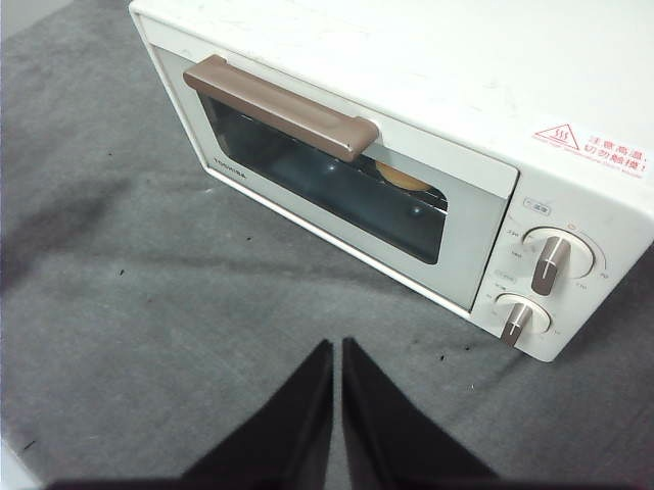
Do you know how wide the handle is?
A gripper closing on the handle needs an opening of about 0.025 m.
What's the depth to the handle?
From the viewpoint of this photo, the handle is 0.256 m away.
